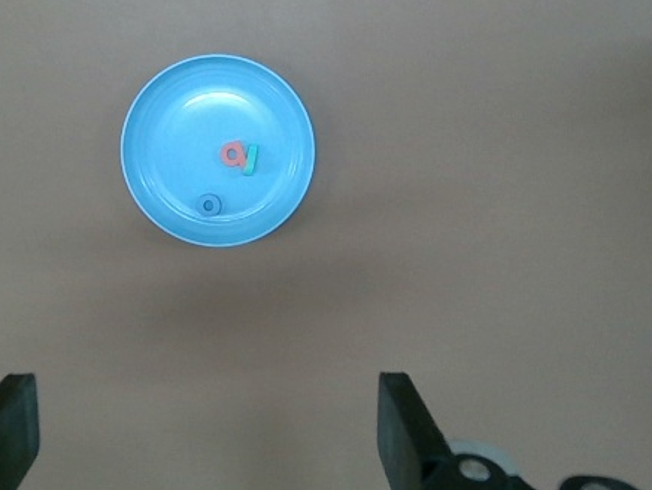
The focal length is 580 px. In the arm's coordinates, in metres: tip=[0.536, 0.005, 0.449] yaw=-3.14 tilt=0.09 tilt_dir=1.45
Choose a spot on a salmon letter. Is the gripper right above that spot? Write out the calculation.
Salmon letter: pixel (236, 156)
Spot straight below the gripper: (241, 149)
Offset right in the image ≈ -0.005 m
Offset up in the image ≈ -0.007 m
Image right, in the arm's axes = (cos(yaw), sin(yaw)) = (cos(-3.14), sin(-3.14)) = (-1.000, -0.002)
Image up, in the arm's axes = (-sin(yaw), cos(yaw)) = (0.002, -1.000)
Move = offset right · image right + offset up · image up = -0.005 · (-1.000, -0.002) + (-0.007) · (0.002, -1.000) = (0.005, 0.007) m
Goal = tip + move = (0.536, 0.005) + (0.005, 0.007) = (0.541, 0.012) m
Length of the move = √(0.005² + 0.007²) = 0.009 m
Lined up (within 0.02 m)? 0.009 < 0.02, so yes
